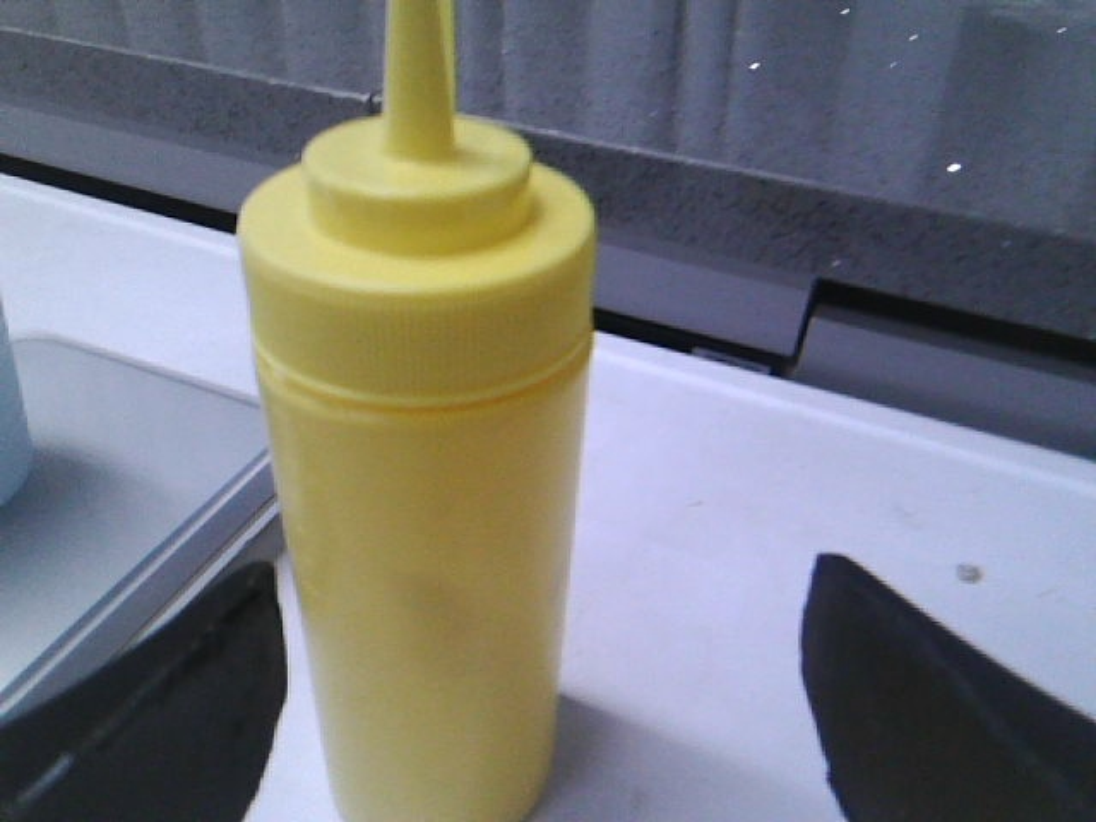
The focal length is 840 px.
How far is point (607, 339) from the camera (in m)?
0.42
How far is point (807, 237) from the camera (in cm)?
35.3
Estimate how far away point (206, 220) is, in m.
0.51
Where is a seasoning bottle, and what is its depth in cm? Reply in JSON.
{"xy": [420, 257], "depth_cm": 13.2}
